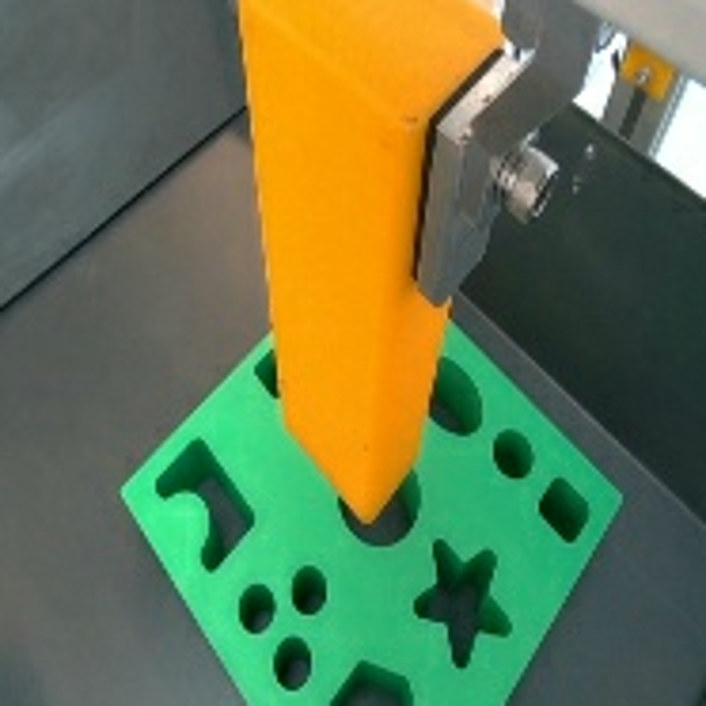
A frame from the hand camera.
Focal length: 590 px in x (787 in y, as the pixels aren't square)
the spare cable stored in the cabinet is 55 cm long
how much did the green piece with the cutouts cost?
can't tell from the photo
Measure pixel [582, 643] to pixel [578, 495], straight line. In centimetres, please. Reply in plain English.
I'd say 7.4 cm.
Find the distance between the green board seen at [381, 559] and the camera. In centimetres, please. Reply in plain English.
I'd estimate 36.5 cm.
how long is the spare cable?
55 cm
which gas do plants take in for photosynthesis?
carbon dioxide
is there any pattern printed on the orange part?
no, it looks plain and solid orange, with just a few tiny specks.
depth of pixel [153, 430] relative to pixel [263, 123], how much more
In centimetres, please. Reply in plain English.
About 30.9 cm further away.
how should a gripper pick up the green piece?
grip it by an outer edge or the rim of a cutout, and keep it level as it lifts.
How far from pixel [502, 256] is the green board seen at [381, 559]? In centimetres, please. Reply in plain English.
20.8 cm or so.
